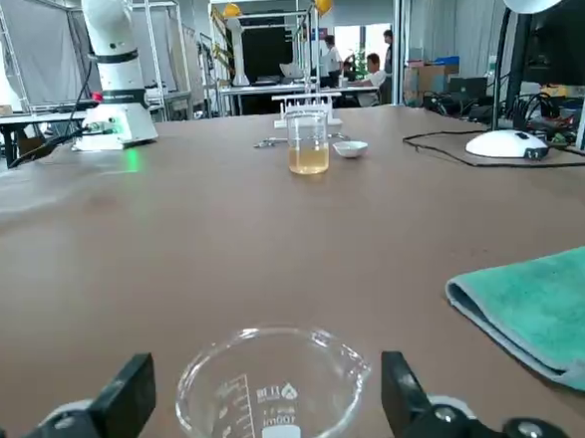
The horizontal offset in the image from the tool tip to the teal cloth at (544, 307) is 171mm to the right.
Relative to the camera, the teal cloth sits at a depth of 247mm.
